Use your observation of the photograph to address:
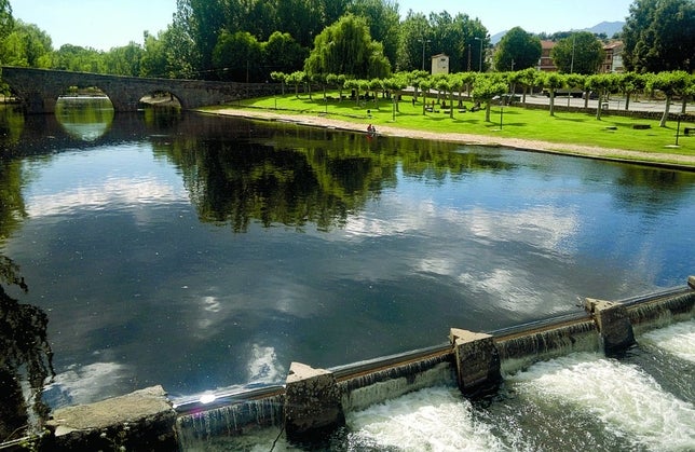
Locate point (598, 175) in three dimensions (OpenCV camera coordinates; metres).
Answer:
(21.61, -4.37, 46.50)

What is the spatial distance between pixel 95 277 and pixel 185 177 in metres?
23.4

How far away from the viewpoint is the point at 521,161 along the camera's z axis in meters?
54.0

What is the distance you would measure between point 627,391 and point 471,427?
5.31m

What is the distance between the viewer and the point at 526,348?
17266 millimetres

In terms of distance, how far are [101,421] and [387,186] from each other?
31.7 m

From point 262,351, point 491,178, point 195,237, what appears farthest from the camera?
point 491,178

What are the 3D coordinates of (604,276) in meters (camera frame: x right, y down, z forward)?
(11.09, 2.19, 23.27)

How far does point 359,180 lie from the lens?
43438 millimetres

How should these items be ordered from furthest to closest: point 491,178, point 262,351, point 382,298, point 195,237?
1. point 491,178
2. point 195,237
3. point 382,298
4. point 262,351

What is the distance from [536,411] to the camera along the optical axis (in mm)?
15023

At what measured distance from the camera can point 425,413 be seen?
14891mm

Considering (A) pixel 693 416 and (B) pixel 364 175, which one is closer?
(A) pixel 693 416

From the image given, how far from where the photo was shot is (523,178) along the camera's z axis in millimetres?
45094

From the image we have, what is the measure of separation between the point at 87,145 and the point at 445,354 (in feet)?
201

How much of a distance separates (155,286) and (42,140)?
56.6 metres

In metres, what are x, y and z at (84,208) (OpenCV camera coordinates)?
(-16.51, -1.08, 33.91)

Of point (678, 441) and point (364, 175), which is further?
point (364, 175)

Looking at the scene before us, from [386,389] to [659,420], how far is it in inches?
294

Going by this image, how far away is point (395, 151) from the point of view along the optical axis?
60.3m

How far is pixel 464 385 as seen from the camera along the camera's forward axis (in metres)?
15.8

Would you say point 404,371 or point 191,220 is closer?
point 404,371

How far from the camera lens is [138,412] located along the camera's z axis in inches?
493
